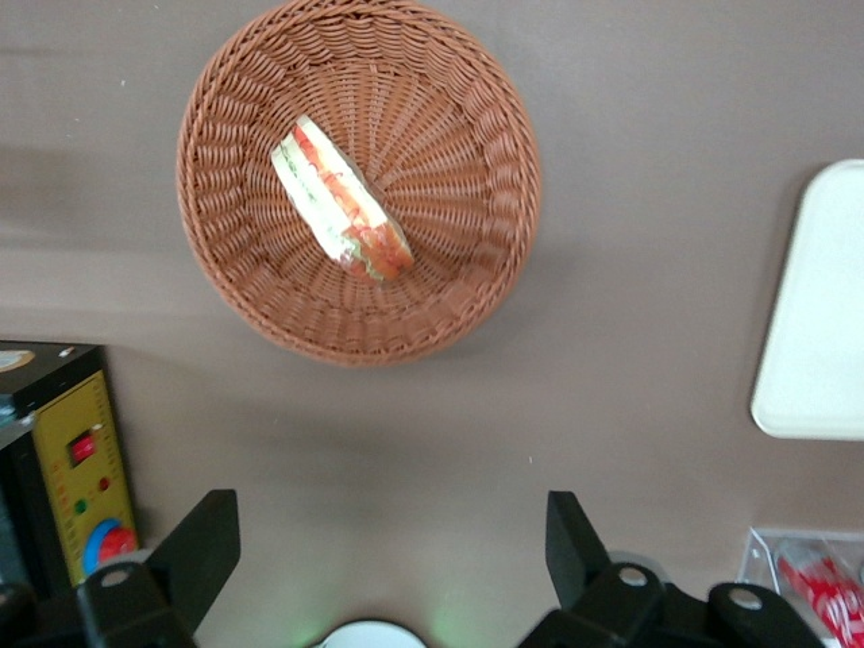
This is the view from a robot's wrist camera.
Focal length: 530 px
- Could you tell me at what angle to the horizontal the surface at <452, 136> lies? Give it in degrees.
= 2
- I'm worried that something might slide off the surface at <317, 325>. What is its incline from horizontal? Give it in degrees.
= 61
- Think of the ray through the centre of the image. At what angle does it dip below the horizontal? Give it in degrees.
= 71
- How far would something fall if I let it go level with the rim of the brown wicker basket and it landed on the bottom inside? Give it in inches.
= 1.8
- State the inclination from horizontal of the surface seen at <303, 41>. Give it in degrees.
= 59
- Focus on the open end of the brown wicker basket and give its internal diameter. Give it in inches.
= 10.8
